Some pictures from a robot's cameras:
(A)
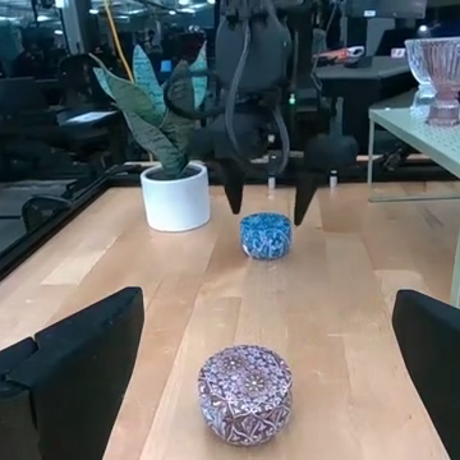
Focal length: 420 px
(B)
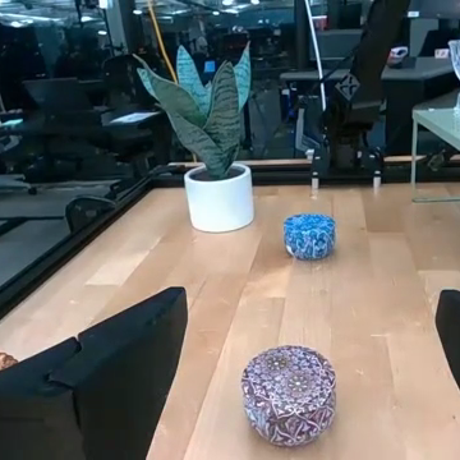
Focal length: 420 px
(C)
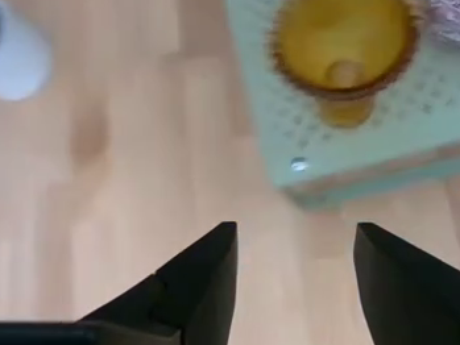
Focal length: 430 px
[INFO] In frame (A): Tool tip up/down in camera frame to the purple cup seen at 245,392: Down.
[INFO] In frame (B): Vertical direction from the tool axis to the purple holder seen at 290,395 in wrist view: Down.
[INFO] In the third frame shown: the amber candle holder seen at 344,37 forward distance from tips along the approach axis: 4 in.
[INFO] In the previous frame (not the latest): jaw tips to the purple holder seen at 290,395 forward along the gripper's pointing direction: 5 in.
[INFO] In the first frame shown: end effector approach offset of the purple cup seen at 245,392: 5 in.
